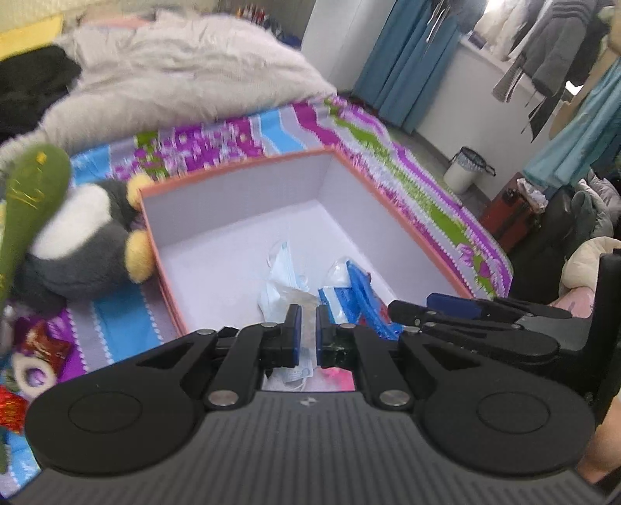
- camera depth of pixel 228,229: 43.9 centimetres
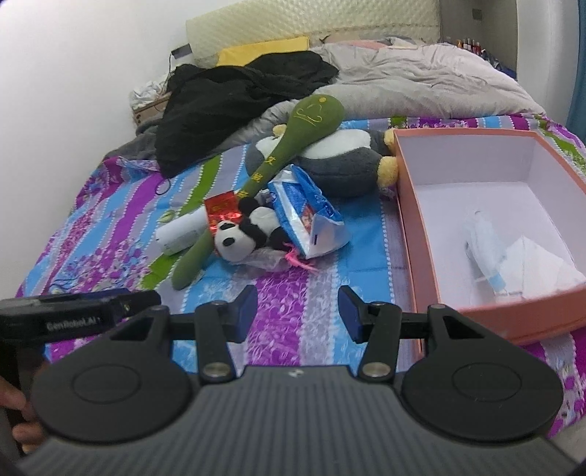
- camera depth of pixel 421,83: 67.6 centimetres
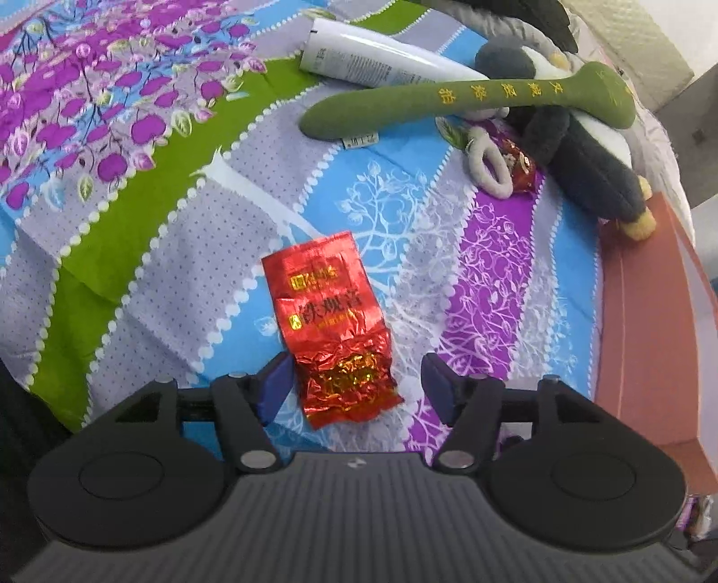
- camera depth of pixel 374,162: 25.4 centimetres
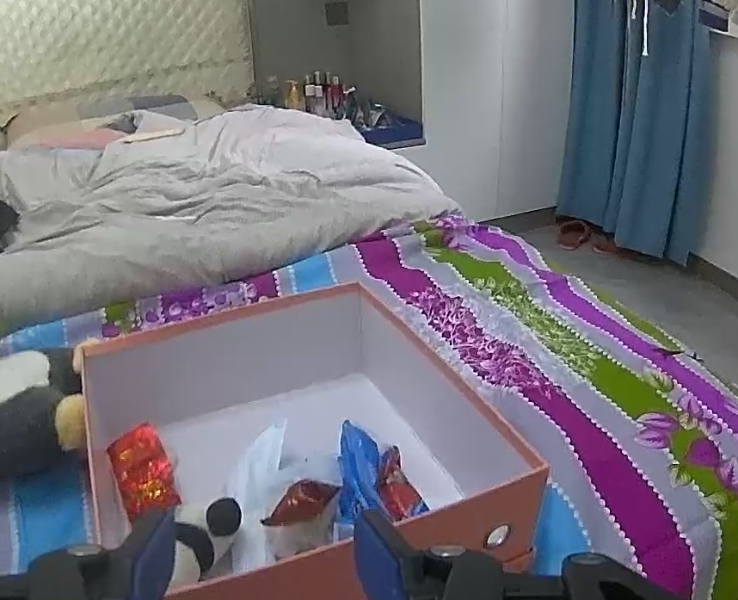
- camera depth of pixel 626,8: 206.7 centimetres
